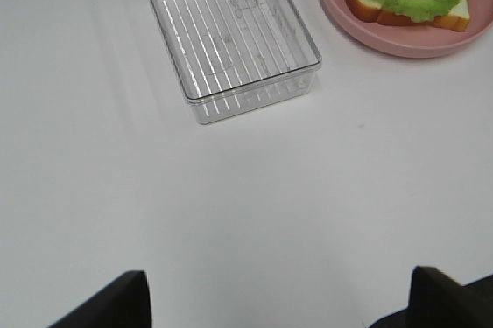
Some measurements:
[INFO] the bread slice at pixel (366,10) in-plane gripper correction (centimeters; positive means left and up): (-10.0, +8.3)
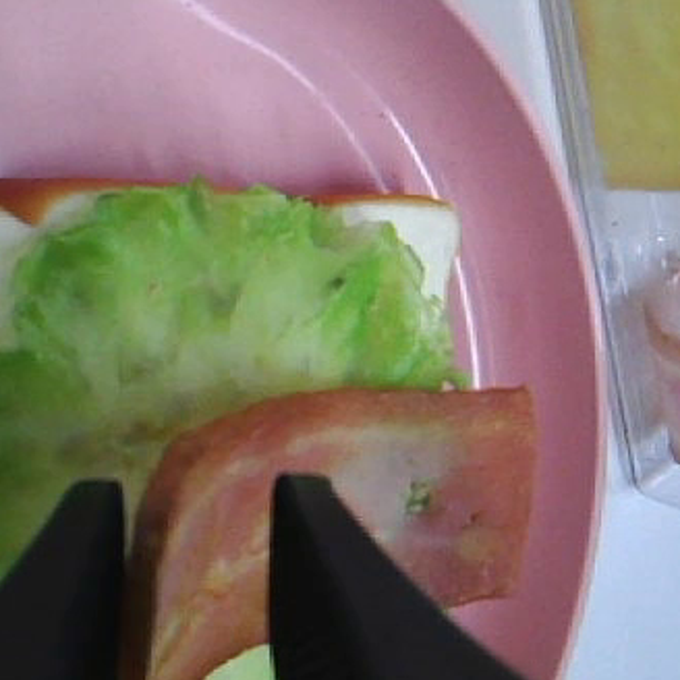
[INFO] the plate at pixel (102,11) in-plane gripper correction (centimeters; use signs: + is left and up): (+1.4, +5.4)
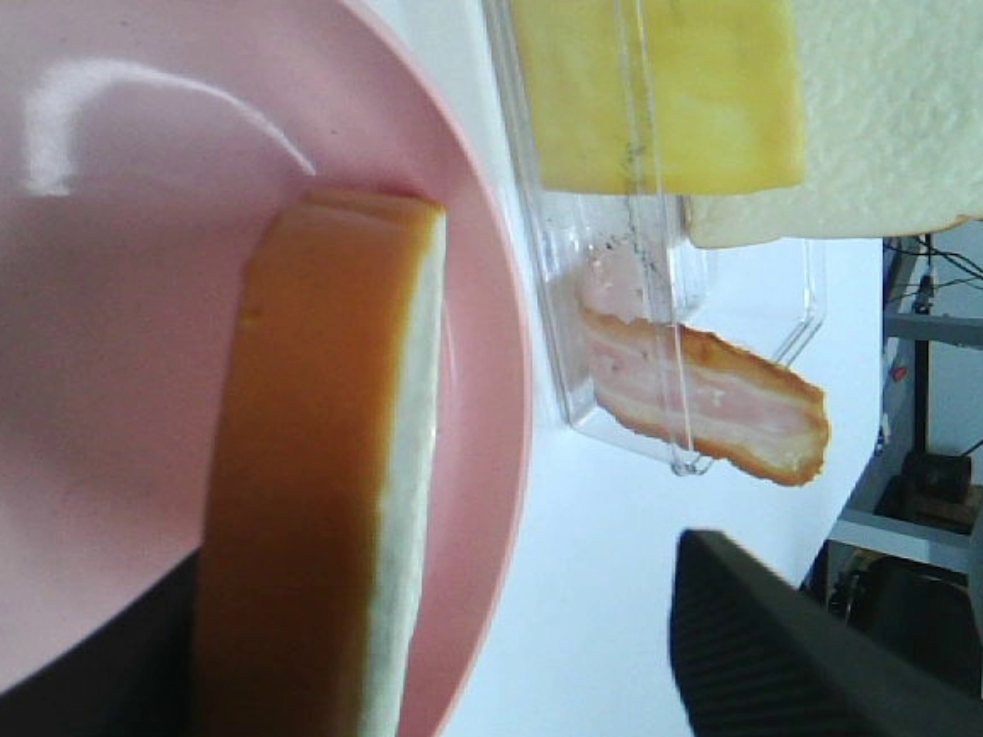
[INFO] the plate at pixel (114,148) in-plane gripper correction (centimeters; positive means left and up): (+6.5, +5.5)
